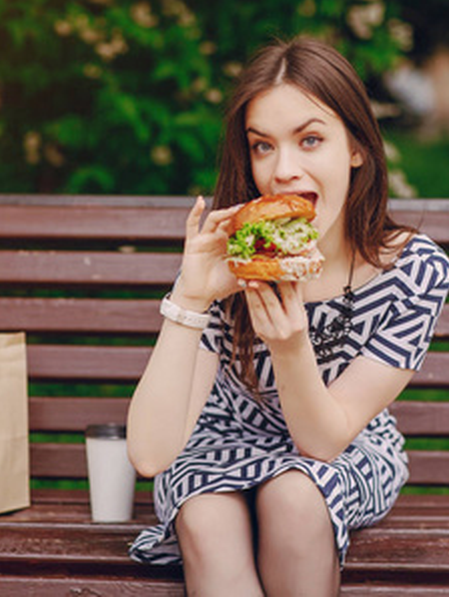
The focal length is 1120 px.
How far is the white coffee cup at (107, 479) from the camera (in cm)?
288.9
